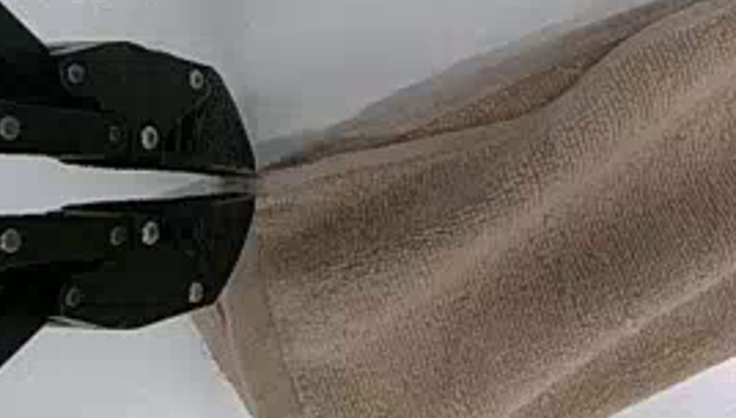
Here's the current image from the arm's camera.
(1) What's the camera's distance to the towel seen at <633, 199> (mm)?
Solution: About 218 mm.
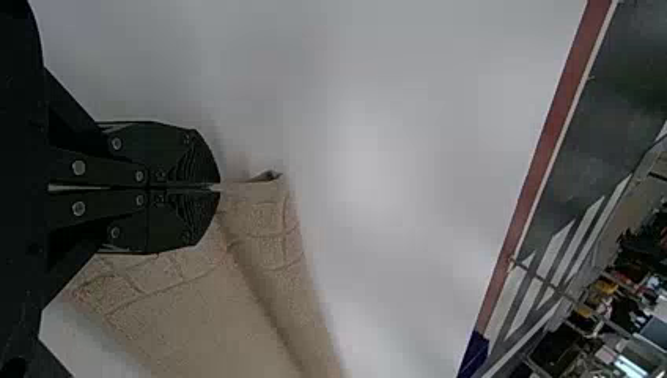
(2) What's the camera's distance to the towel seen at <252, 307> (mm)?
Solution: About 299 mm.
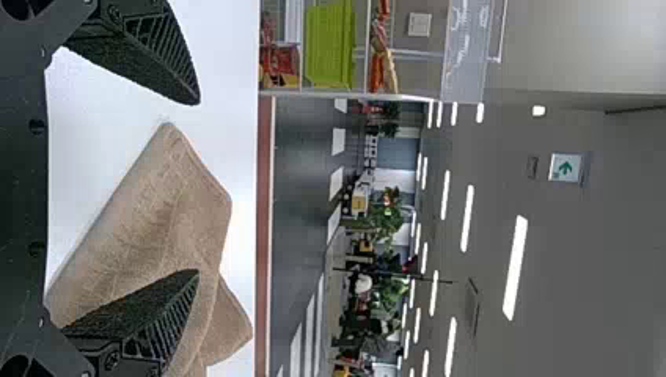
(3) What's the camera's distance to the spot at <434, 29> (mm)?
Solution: About 1980 mm.
